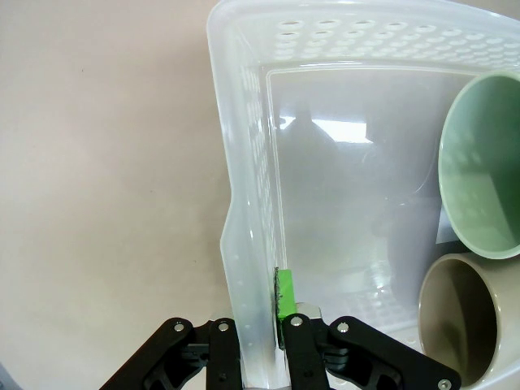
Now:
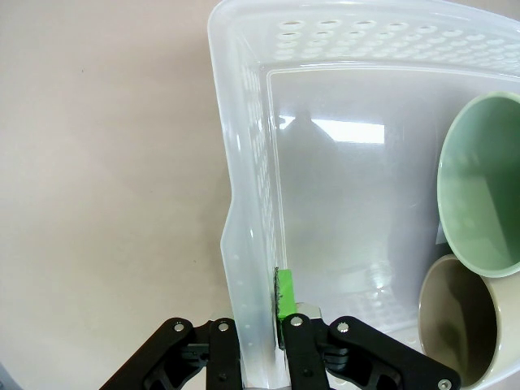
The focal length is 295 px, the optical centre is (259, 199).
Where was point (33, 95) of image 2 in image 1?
[33, 95]
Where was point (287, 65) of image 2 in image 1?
[286, 65]
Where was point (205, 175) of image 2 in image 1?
[205, 174]
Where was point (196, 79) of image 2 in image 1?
[196, 79]
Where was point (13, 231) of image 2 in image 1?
[13, 232]
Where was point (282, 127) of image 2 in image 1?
[282, 127]
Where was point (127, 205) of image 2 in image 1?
[127, 205]
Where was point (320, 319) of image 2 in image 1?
on the gripper
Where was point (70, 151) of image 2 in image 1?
[70, 151]
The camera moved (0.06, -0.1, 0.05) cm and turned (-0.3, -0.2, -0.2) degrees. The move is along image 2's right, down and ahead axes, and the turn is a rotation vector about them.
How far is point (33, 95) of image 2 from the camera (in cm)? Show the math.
In image 1: (33, 95)
Lens distortion: too large to triangulate
Estimated depth ≈ 15.5 cm
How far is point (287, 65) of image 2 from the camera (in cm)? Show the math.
In image 1: (286, 65)
Lens distortion: too large to triangulate
Estimated depth ≈ 14.3 cm
